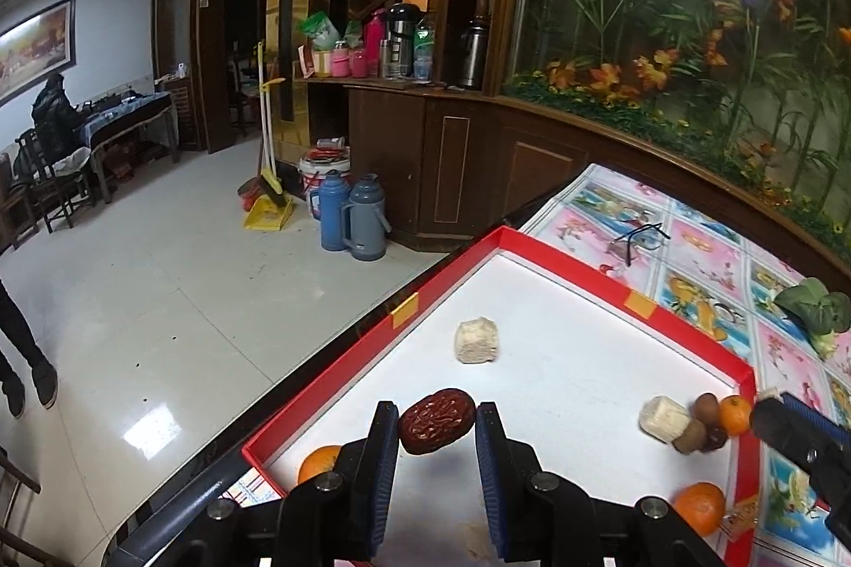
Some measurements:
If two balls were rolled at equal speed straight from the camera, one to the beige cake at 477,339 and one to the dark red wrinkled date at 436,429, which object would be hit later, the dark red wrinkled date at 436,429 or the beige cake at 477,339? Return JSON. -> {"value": "the beige cake"}
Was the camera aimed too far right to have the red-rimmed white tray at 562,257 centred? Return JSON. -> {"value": "no"}
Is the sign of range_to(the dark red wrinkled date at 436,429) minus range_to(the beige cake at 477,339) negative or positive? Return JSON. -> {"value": "negative"}
